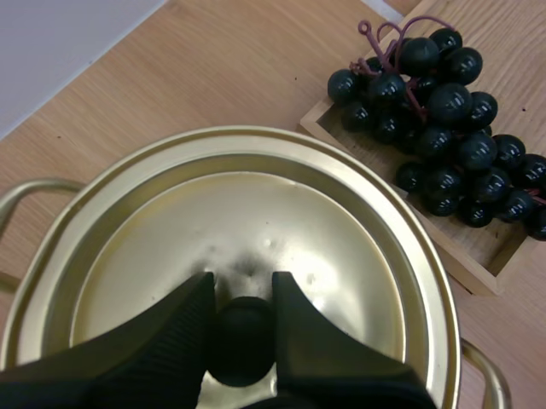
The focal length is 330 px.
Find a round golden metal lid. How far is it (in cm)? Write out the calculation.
Location: (243, 204)
Endpoints: (45, 239), (445, 275)
Size in pixels = sqrt((445 - 45)**2 + (275 - 239)**2) = 402 px
Actual size ~ 16.6 cm
Distance from the camera = focal length * actual size / size in pixels = 330 * 16.6 / 402 = 13.6 cm
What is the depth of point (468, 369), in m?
0.21
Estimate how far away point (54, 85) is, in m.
0.24
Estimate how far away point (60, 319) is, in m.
0.13
